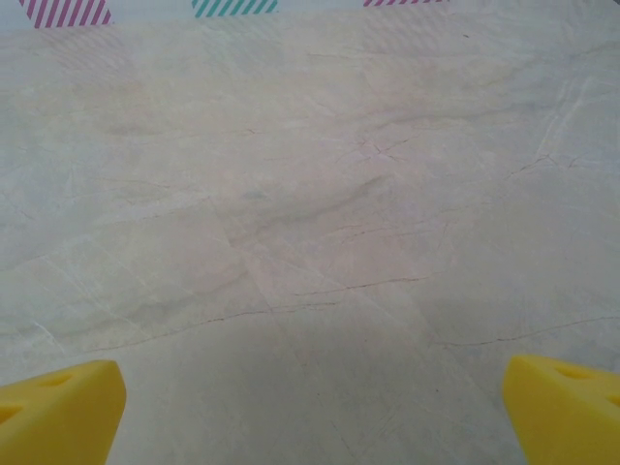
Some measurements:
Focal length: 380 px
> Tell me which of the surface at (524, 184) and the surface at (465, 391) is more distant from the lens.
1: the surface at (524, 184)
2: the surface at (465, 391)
1
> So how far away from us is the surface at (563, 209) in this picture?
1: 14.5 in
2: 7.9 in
2
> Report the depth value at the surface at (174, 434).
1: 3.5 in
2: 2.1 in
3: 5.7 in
3
